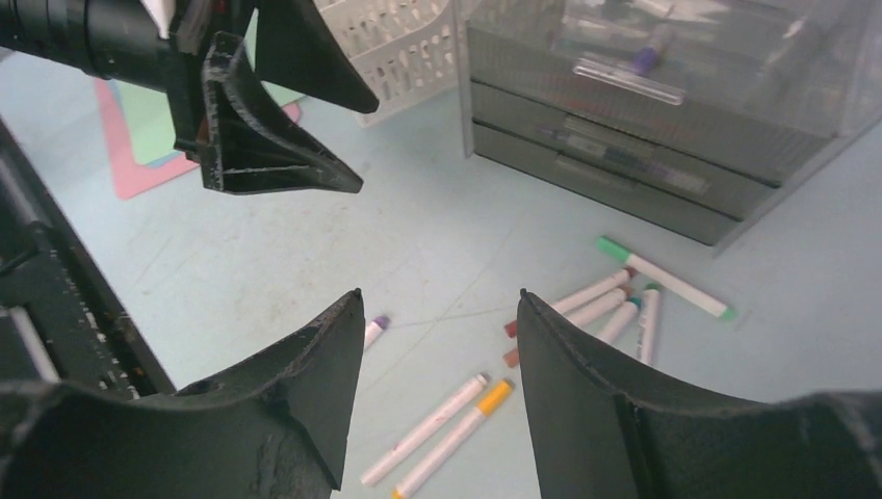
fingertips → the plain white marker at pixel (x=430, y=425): 23.5cm
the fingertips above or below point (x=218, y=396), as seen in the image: Above
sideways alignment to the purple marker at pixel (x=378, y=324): 5.6cm to the left
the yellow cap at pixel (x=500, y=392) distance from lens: 35.7cm
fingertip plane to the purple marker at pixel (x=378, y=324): 11.3cm
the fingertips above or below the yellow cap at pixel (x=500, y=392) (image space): Above
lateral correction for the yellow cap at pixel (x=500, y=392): Right
